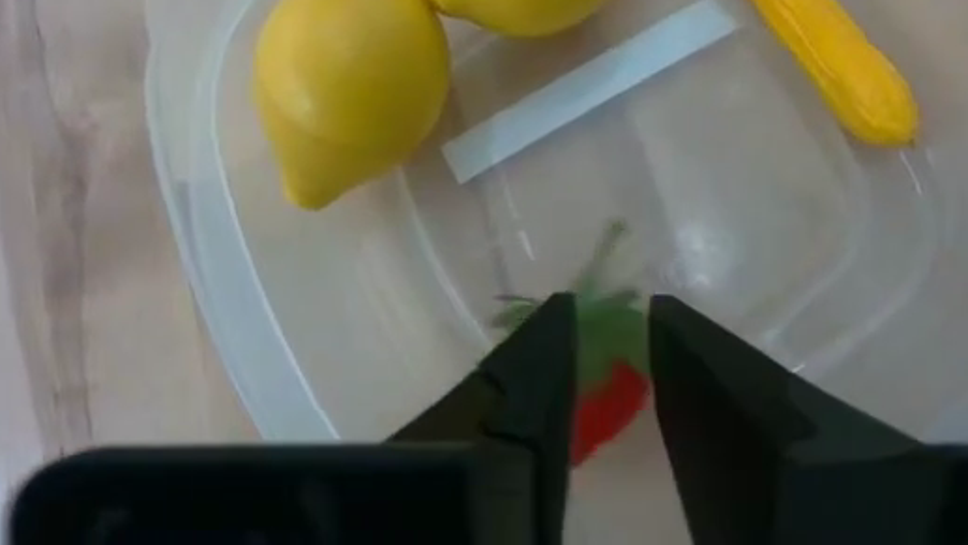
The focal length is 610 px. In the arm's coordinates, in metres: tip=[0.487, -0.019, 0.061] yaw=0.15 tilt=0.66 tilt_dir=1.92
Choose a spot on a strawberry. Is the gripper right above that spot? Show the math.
Strawberry: at (600, 405)
Going straight down, the gripper lands at: (626, 341)
Offset right in the picture ≈ -0.006 m
Offset up in the picture ≈ -0.015 m
Picture right, in the arm's axes = (cos(yaw), sin(yaw)) = (cos(0.15), sin(0.15)) = (0.989, 0.149)
Picture up, in the arm's axes = (-sin(yaw), cos(yaw)) = (-0.149, 0.989)
Move = offset right * picture right + offset up * picture up = -0.006 * (0.989, 0.149) + (-0.015) * (-0.149, 0.989) = (-0.004, -0.016) m
Goal = tip + move = (0.487, -0.019) + (-0.004, -0.016) = (0.483, -0.035) m
Distance to move = sqrt((-0.004)^2 + (-0.016)^2) = 0.016 m
Lined up (within 0.02 m)? 0.016 < 0.02, so yes
